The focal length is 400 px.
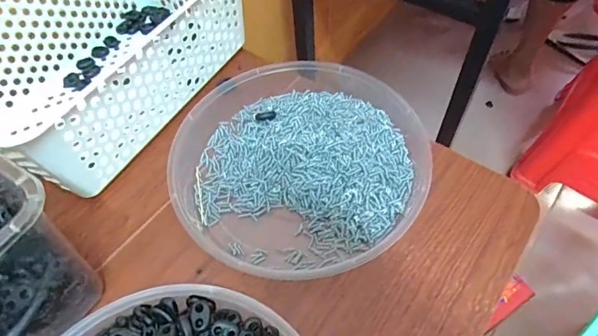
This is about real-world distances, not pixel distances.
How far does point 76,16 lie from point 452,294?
513 millimetres

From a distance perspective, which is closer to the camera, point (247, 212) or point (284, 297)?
point (284, 297)

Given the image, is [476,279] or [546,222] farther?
[546,222]

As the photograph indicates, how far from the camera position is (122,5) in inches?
20.94

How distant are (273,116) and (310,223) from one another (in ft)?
0.412

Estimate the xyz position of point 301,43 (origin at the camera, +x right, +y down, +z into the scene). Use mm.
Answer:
(5, -263, 845)

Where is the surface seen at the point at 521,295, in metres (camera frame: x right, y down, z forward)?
(0.384, 0.220, 0.694)

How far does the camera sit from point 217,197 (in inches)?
15.02

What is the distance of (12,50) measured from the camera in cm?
43.9

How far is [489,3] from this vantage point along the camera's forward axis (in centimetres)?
55.0

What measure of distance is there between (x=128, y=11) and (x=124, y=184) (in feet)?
0.907

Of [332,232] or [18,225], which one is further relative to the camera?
[332,232]

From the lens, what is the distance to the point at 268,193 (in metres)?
0.375

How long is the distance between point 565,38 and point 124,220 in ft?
4.748

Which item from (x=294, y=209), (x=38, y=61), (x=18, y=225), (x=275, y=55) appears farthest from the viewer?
(x=275, y=55)

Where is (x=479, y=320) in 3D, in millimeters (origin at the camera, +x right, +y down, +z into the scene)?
(140, 119, 312)

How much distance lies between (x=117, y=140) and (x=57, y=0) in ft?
0.705

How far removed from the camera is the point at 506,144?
3.848ft

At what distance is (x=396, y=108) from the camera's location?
15.78 inches

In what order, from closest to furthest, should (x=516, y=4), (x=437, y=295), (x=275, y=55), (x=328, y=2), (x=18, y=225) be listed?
(x=18, y=225) < (x=437, y=295) < (x=275, y=55) < (x=328, y=2) < (x=516, y=4)

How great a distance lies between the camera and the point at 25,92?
0.464 metres

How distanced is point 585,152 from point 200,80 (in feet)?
2.645

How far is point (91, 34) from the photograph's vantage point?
508mm
